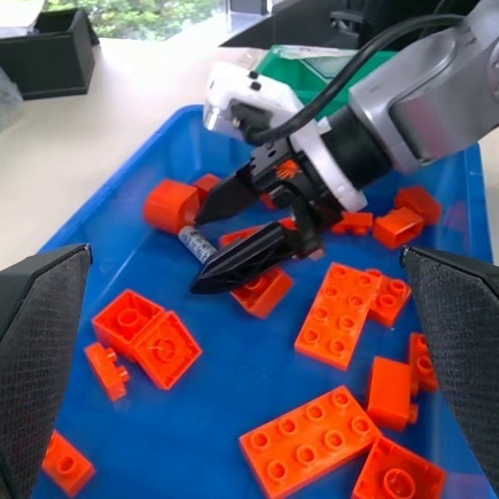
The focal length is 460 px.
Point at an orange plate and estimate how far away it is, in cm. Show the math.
Pixel: (293, 450)
Endpoints: (254, 471), (364, 412)
Span in the image = √((364 − 254)² + (471 − 412)²) = 125 px
Real span ≈ 5.7 cm
Depth = focal length × real span / span in the image = 460 × 5.7 / 125 = 21.0 cm
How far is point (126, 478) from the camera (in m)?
0.208
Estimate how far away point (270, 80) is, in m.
0.239
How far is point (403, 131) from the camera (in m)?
0.230
